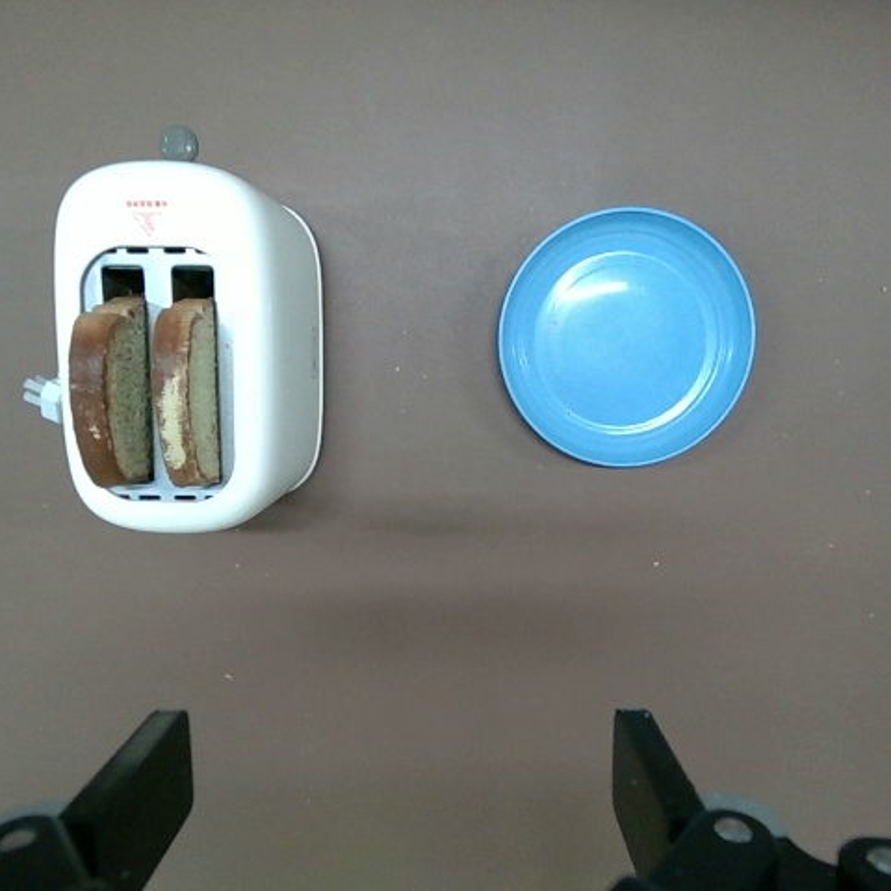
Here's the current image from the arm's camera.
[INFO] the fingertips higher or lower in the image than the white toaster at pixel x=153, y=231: lower
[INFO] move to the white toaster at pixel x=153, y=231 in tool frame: 15.9 cm to the left, 16.7 cm up and 26.0 cm forward
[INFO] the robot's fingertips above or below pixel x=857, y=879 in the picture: above
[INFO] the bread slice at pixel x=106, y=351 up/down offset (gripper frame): 9.7 cm up
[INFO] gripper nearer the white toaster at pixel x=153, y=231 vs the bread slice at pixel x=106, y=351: the bread slice
